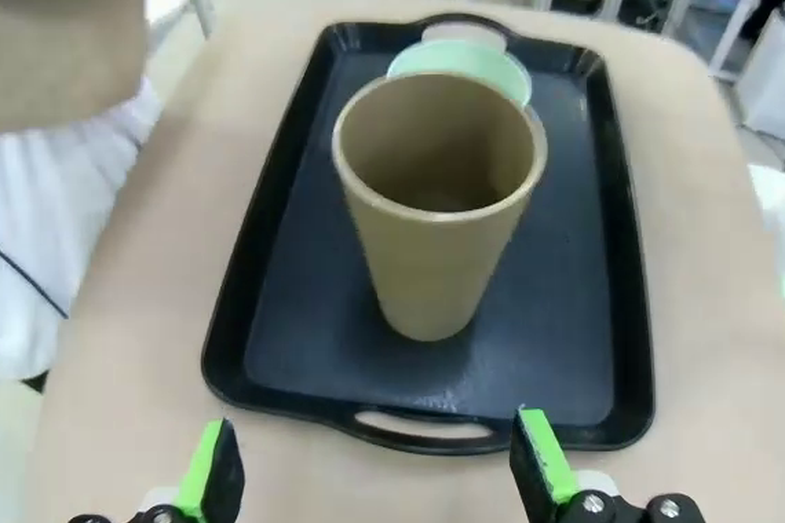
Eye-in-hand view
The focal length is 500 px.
The width across the cup seen at (441, 157) works out to 3.3 inches.
In camera coordinates, the light blue round matte bowl has a depth of 15.4 inches.
From the light blue round matte bowl seen at (478, 61) to the cup seen at (441, 157) it is 7.1 inches.
